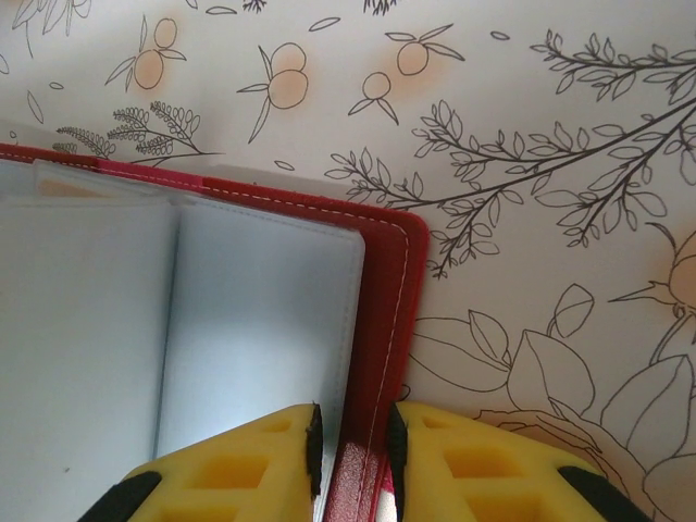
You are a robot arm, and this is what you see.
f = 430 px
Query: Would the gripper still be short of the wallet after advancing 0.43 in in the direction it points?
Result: Yes
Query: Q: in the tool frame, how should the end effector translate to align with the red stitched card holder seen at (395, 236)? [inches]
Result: right 0.3, up 1.5
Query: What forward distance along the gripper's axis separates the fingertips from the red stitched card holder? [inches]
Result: 0.6
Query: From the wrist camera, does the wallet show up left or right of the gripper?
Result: left
